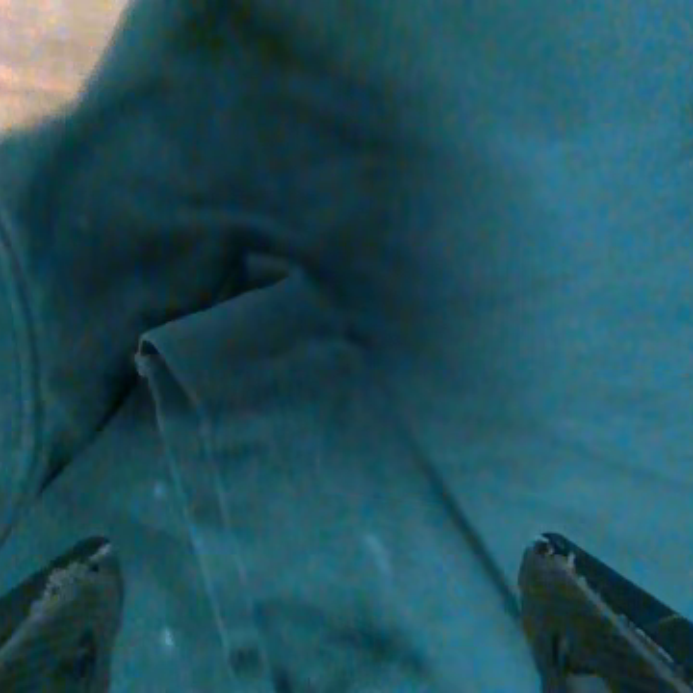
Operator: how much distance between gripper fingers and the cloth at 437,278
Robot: 9.0 cm.
